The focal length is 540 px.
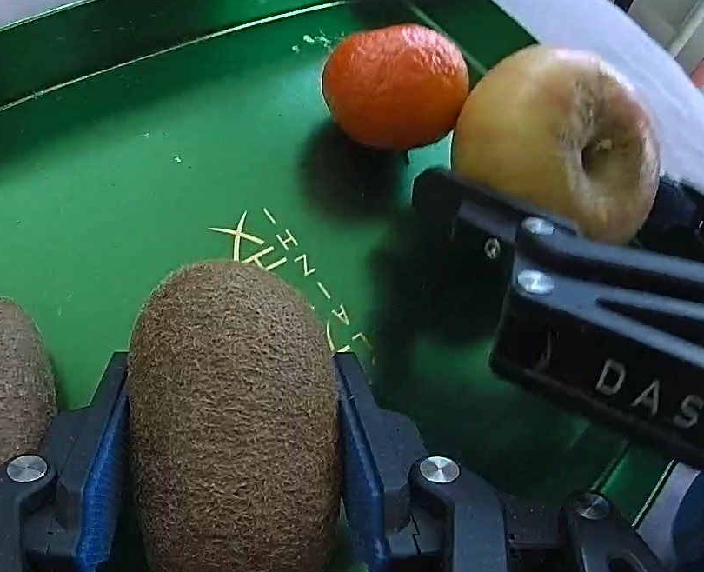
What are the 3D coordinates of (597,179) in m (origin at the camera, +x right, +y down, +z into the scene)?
(0.070, -0.027, 0.137)

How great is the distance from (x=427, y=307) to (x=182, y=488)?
0.321 ft

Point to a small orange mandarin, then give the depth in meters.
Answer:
(394, 85), 0.152 meters

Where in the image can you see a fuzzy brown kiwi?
[231,427]

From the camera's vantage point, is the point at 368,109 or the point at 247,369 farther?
the point at 368,109

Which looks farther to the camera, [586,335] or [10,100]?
[10,100]

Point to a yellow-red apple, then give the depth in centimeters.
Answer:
(557, 140), 13.0 centimeters

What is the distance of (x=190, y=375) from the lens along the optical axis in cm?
8.8

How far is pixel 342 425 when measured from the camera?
96mm

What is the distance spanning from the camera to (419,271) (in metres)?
0.165

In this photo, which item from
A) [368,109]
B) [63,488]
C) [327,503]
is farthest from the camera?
[368,109]

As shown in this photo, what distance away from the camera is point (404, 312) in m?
0.157

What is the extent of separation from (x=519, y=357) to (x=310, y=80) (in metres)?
0.137

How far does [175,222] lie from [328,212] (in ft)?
0.155

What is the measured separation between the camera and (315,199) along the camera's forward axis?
0.164 meters

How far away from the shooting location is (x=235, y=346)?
92mm

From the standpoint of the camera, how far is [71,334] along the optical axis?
12.2 centimetres

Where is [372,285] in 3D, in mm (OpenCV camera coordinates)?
(6, 0, 157)

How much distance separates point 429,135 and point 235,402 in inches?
4.27

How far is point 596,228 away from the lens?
0.135 meters
